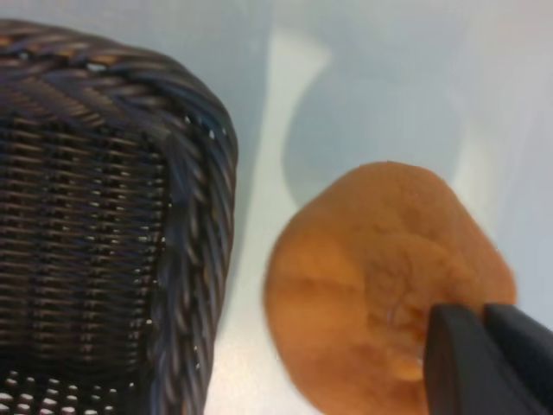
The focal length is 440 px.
In camera coordinates, the spot at (x=496, y=58) has a depth of 9in.
Measured from the camera, the spot at (x=244, y=209) is 9in away.
The direct distance between the spot at (x=377, y=93) and the spot at (x=84, y=14) works out to 6in.
The distance from the camera to the spot at (x=377, y=93) is 9in.
